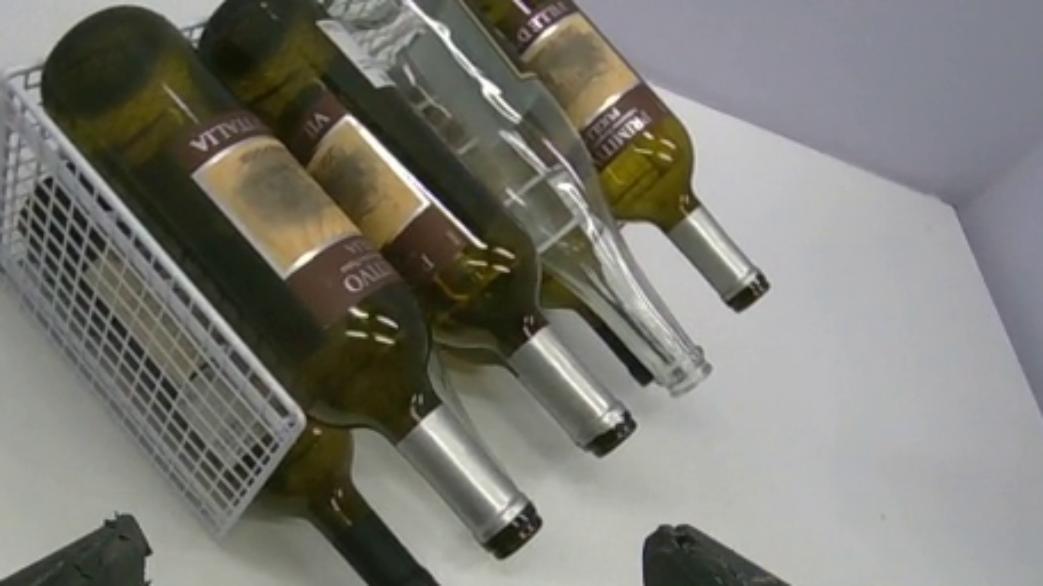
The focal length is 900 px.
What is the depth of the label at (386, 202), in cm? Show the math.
Actual span ≈ 10.0 cm
Edge pixels: (306, 114), (445, 266)
Span in the image = √((445 - 306)² + (266 - 114)²) = 206 px
Depth = focal length × actual span / span in the image = 900 × 10.0 / 206 = 43.7 cm
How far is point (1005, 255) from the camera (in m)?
1.046
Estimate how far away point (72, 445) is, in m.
0.475
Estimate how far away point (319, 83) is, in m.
0.430
